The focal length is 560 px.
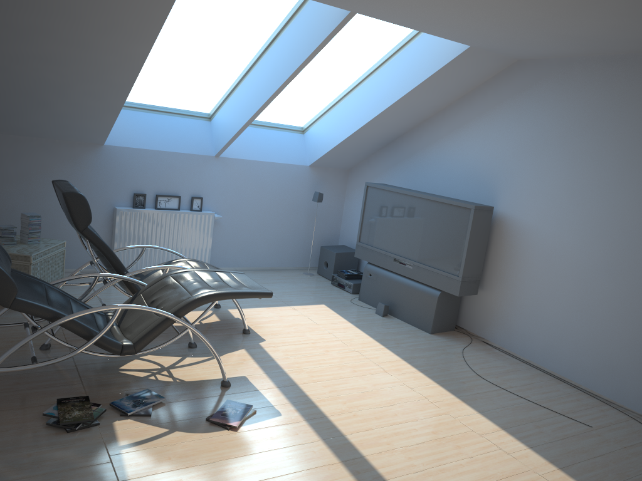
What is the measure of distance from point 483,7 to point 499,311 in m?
3.12

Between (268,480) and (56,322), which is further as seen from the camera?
(56,322)

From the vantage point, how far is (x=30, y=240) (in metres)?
5.44

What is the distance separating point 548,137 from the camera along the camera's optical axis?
17.4 feet

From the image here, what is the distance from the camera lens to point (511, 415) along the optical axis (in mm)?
4292

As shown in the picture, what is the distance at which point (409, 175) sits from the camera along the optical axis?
7005 millimetres

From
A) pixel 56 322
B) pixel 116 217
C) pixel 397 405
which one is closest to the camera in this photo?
pixel 56 322

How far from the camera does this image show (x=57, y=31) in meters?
4.31

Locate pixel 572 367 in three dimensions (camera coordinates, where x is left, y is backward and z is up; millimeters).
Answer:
(-2295, -5068, -1163)

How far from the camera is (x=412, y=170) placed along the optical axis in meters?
6.95

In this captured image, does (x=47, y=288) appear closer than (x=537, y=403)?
Yes

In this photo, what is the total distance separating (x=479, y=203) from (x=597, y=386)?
7.11 feet

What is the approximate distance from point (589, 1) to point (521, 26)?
86 centimetres

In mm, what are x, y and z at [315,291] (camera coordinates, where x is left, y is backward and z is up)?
(67, -7029, -646)

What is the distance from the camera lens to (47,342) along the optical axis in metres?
4.35

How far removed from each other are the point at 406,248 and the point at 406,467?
3.23 m

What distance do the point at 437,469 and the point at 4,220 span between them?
201 inches

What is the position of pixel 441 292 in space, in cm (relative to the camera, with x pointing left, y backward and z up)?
(-128, -592, -56)

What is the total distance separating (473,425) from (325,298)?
9.84 feet

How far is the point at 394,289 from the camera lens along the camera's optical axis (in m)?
6.42

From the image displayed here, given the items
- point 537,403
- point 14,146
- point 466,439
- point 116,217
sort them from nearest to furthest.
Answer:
point 466,439
point 537,403
point 14,146
point 116,217

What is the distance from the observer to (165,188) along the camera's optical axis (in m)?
6.79

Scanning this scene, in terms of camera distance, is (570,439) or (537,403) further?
(537,403)
